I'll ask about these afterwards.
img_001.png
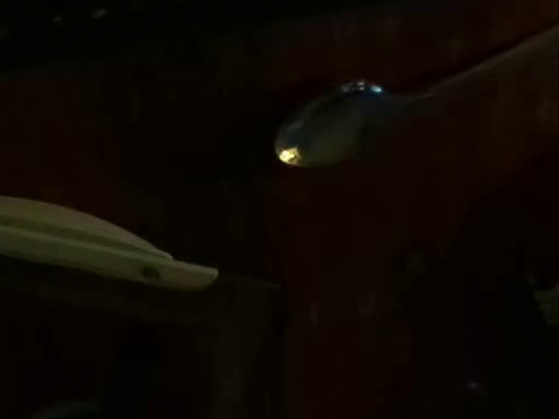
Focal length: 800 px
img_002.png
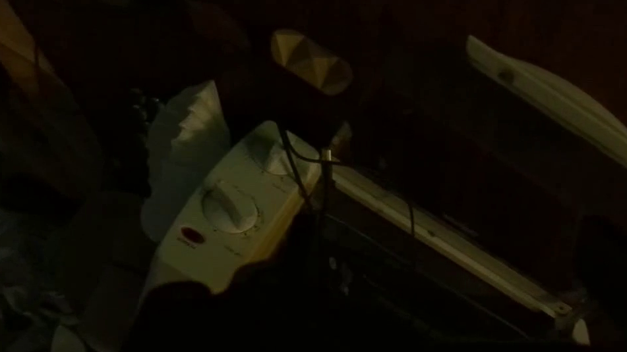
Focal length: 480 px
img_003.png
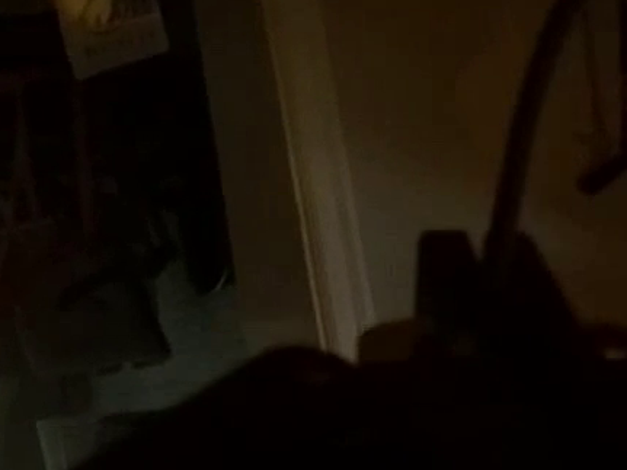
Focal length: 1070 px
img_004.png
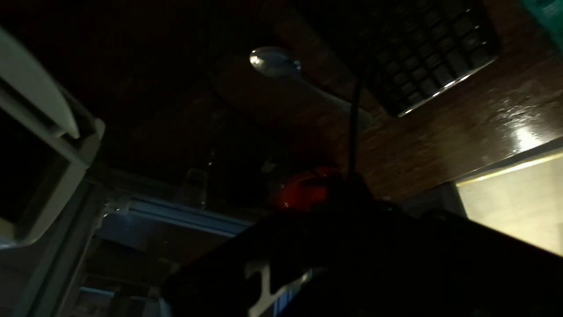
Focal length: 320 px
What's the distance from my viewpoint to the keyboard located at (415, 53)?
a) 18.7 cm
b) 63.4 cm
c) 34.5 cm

c) 34.5 cm

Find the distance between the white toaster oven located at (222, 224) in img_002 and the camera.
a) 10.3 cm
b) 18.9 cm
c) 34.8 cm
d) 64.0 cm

c) 34.8 cm

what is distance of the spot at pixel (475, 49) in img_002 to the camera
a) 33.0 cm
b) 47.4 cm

a) 33.0 cm

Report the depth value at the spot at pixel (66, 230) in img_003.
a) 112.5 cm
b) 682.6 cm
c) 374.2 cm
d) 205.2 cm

d) 205.2 cm

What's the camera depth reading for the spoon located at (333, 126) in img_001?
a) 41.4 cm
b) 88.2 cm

a) 41.4 cm

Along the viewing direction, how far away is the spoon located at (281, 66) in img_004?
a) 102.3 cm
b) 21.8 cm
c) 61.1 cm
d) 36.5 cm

d) 36.5 cm

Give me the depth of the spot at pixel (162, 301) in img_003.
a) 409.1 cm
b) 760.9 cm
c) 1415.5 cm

a) 409.1 cm

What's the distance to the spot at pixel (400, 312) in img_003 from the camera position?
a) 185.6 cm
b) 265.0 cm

a) 185.6 cm

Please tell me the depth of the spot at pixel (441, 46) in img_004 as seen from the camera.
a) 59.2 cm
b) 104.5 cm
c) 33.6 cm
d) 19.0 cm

c) 33.6 cm

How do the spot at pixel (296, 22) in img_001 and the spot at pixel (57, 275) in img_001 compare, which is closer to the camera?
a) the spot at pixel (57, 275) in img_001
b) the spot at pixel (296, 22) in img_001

b) the spot at pixel (296, 22) in img_001

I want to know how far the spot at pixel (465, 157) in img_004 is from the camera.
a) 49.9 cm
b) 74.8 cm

a) 49.9 cm

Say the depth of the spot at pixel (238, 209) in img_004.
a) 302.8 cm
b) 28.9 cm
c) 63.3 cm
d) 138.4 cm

c) 63.3 cm

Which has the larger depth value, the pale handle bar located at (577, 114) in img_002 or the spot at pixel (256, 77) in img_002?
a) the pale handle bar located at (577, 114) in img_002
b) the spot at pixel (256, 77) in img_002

b) the spot at pixel (256, 77) in img_002

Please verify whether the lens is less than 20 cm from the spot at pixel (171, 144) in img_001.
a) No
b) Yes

a) No

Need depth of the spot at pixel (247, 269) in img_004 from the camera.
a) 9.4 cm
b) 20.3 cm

a) 9.4 cm

